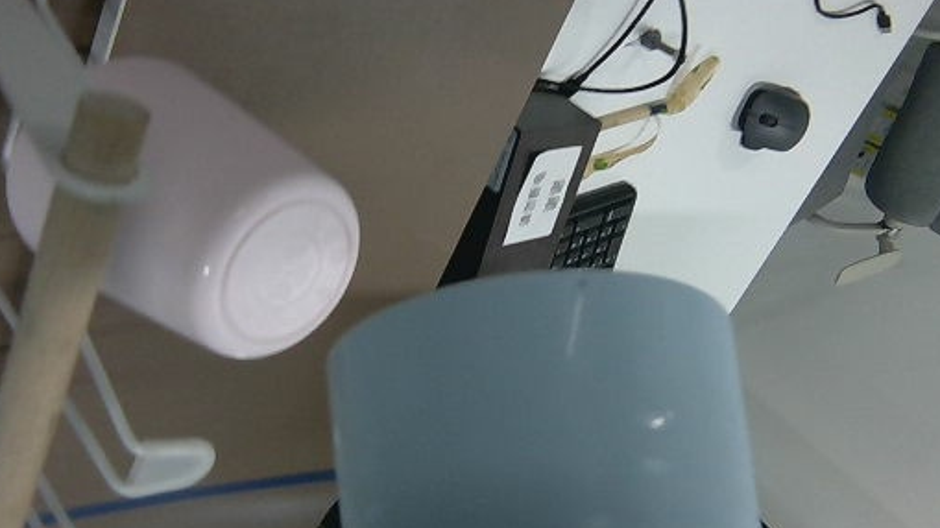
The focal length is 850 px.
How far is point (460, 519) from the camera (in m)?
0.11
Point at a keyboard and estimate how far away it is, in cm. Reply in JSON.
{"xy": [593, 231], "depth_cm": 79.1}
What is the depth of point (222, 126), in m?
0.25
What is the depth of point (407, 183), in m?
0.48
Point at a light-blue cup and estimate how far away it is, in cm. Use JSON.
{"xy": [553, 527], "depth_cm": 10.4}
